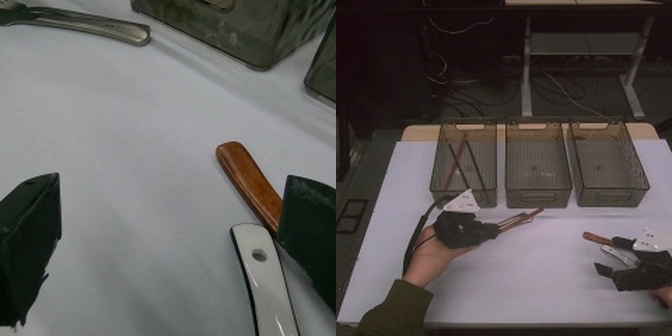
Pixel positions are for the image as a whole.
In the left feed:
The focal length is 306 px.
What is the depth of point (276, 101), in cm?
19.3
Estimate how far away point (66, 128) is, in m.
0.19
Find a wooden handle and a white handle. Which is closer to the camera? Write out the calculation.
Wooden handle: at (251, 184), depth ≈ 15.0 cm
White handle: at (265, 280), depth ≈ 11.4 cm
Depths: 11.4 < 15.0
Closer: white handle
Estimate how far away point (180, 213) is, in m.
0.15
